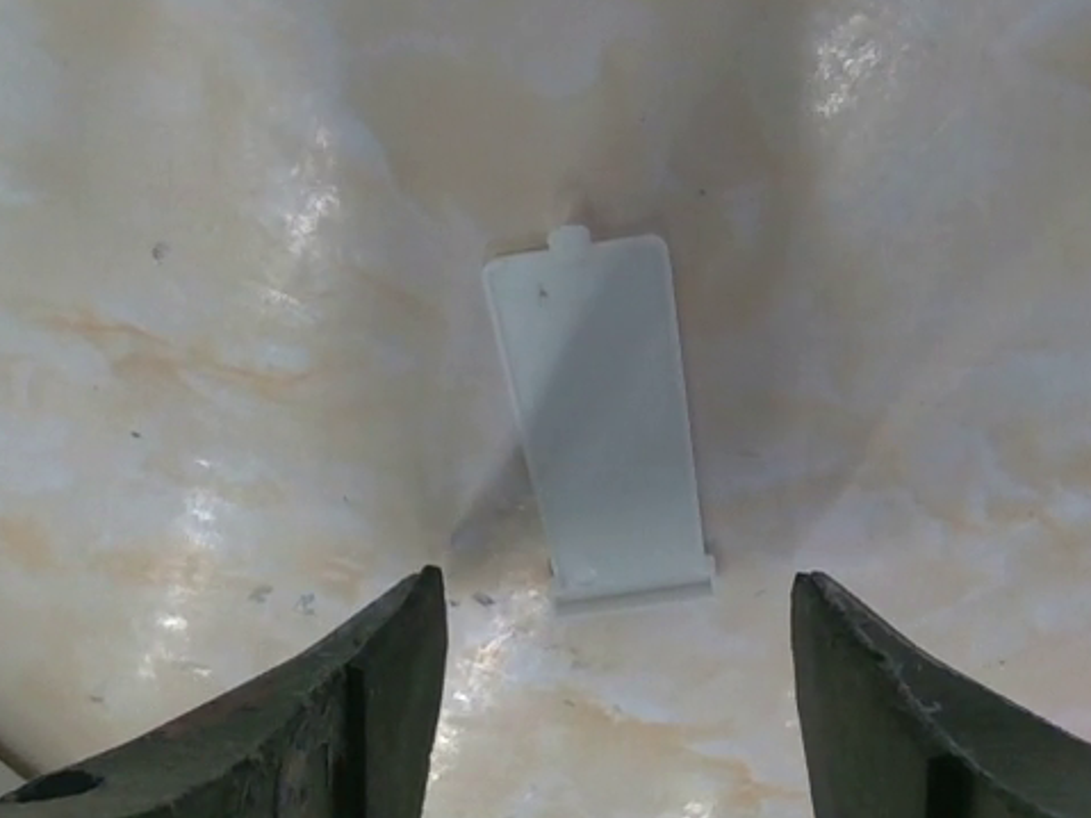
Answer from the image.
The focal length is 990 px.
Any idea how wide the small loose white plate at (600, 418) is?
Around 1.0 inches, I'd say.
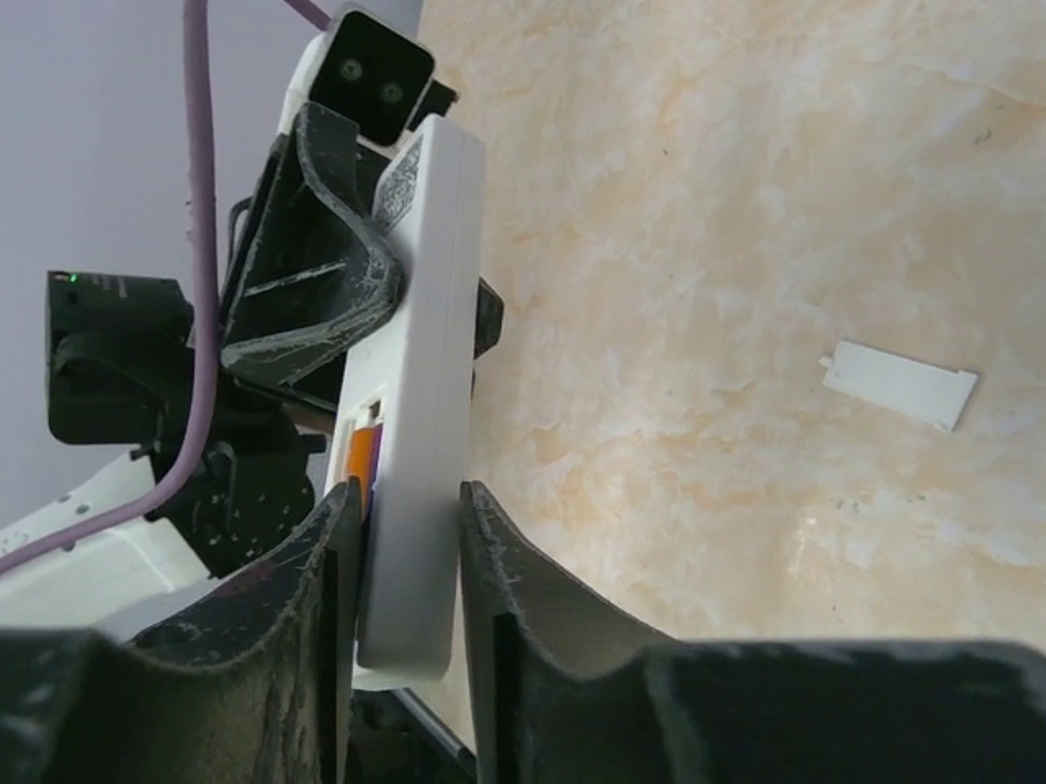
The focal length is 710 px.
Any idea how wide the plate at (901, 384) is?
Around 1.0 inches, I'd say.
